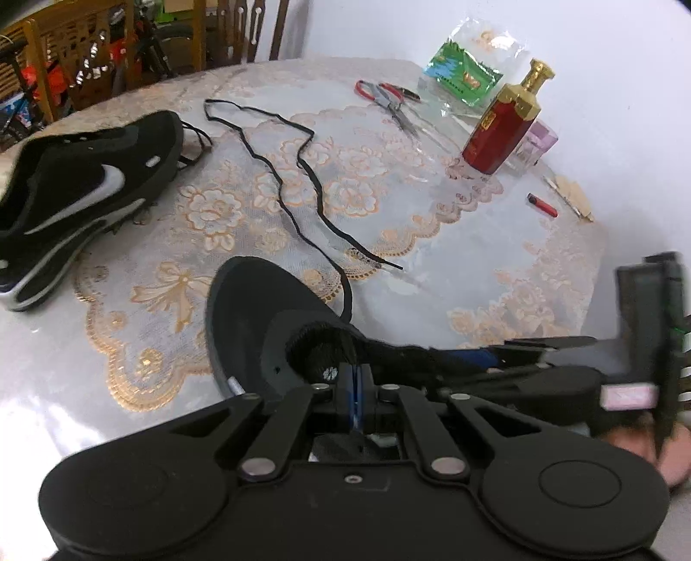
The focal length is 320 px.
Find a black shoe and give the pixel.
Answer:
(245, 311)

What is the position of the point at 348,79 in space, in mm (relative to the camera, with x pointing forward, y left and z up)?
(598, 12, 478)

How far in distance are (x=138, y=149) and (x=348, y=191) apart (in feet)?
0.85

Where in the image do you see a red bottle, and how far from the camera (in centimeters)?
(501, 130), 45.7 centimeters

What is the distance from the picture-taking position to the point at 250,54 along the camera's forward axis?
0.93m

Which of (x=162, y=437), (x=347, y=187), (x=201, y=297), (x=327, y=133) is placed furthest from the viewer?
(x=327, y=133)

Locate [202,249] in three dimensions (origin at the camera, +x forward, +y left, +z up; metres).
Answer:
(0.293, 0.150, 0.046)

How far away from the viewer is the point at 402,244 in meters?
0.38

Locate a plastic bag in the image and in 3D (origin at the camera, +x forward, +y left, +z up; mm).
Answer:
[467, 65], at (665, -304, 620)

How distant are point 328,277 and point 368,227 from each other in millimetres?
92

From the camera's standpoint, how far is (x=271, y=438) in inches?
2.70

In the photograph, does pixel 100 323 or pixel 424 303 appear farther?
pixel 424 303

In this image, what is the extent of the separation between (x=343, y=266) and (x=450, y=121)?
20.32 inches

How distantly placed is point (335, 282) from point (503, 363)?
179 mm

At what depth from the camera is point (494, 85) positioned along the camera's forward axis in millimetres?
656

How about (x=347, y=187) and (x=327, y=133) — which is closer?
(x=347, y=187)

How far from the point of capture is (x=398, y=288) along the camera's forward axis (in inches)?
13.49

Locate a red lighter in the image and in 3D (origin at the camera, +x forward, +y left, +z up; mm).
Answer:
[542, 205], at (558, -384, 183)

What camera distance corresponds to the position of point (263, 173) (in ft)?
1.22

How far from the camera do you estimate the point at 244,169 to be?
365 millimetres

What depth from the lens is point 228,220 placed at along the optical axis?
319mm
